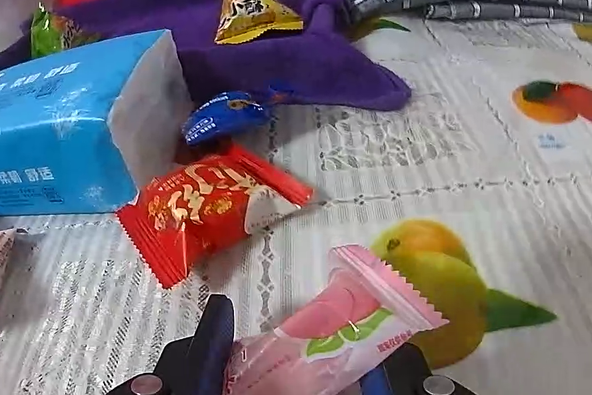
The red packet at (x=197, y=211): which way does the blue tissue pack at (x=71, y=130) have to move to get there, right or left?
right
Which direction, right or left, gets the pink snack packet at (x=286, y=373) over to the blue tissue pack?
left
With respect to the picture, does the purple cloth at (x=316, y=63) head down or up to reach the blue tissue pack?
down
The red packet at (x=197, y=211) needs to end up where the purple cloth at (x=316, y=63) is; how far left/right, up/down and forward/back should it go by the camera's axes?
right: 4.8 cm, up: 7.9 cm, forward: 6.6 cm
which way does the purple cloth at (x=316, y=63) move in the image to get to the pink snack packet at (x=286, y=373), up or down?
down
